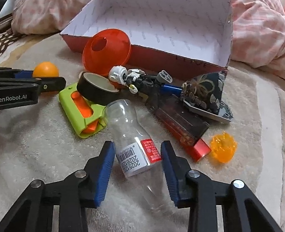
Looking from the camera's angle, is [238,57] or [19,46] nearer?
[238,57]

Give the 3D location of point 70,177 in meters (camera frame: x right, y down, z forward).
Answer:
(-0.039, 0.034, 0.072)

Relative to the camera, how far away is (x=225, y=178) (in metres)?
0.121

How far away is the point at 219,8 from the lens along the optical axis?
0.207 m

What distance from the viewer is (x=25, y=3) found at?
285mm

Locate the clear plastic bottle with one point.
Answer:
(133, 137)

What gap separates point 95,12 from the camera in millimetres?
274

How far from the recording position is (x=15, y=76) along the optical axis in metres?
0.149

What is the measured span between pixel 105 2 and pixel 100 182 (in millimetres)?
374

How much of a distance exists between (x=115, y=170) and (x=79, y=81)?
0.317 ft

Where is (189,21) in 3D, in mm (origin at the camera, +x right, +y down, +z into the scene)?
(97, -187, 252)

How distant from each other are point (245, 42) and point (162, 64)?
18.4 centimetres

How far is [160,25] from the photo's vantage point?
0.255 meters

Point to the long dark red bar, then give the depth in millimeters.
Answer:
[199,150], 129 millimeters

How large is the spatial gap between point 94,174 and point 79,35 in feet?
0.964

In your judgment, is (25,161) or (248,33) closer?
(25,161)

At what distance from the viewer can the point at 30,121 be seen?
0.486 feet

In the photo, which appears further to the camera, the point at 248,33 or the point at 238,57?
the point at 238,57

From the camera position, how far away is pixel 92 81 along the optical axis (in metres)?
0.147
